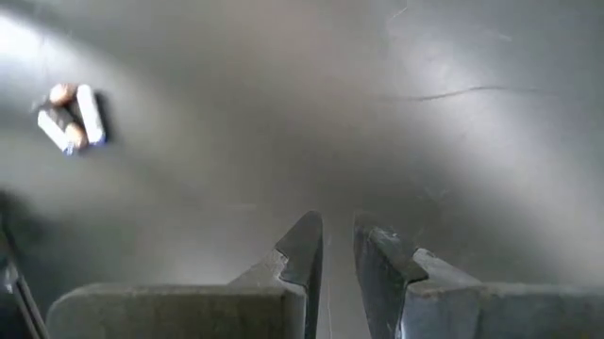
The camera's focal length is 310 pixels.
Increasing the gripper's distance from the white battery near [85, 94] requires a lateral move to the right.
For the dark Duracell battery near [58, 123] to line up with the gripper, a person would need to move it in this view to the right.
